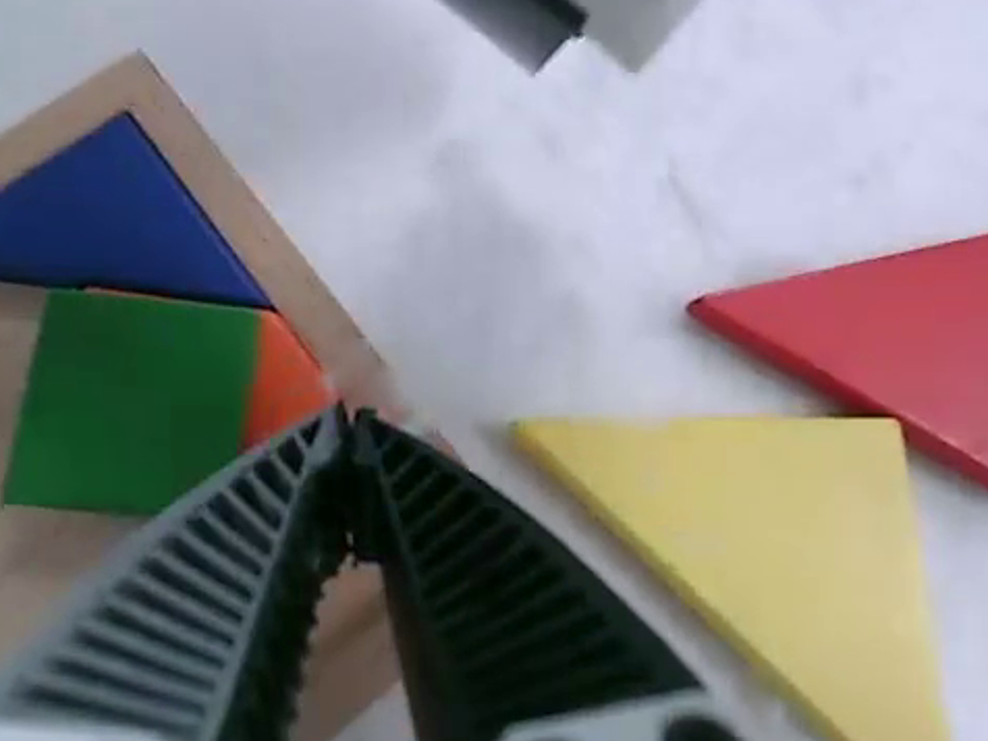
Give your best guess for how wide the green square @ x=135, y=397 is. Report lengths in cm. Approximately 3.6 centimeters.
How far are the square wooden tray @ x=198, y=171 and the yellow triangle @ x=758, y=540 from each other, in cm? Approximately 11.9 centimeters.
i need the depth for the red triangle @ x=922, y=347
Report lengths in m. Approximately 0.172 meters.
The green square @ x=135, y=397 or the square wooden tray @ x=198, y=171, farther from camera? The square wooden tray.
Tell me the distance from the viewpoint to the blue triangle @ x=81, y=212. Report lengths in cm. Approximately 17.1 centimeters.
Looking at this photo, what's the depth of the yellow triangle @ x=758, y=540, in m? Approximately 0.160 meters.
